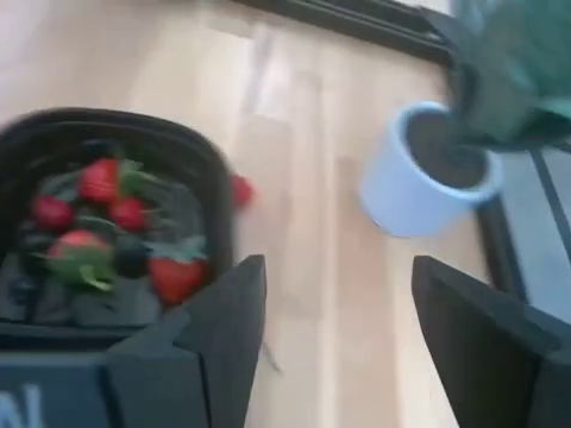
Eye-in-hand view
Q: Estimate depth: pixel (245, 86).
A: around 0.371 m
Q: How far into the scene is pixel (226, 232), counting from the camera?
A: around 0.243 m
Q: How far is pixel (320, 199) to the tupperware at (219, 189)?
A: around 0.108 m
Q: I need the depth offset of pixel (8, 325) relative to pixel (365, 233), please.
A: around -0.135 m
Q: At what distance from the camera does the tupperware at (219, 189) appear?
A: around 0.258 m
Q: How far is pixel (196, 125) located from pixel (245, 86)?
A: around 0.070 m
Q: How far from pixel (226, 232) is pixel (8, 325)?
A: around 0.123 m
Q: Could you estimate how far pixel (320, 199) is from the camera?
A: around 0.336 m
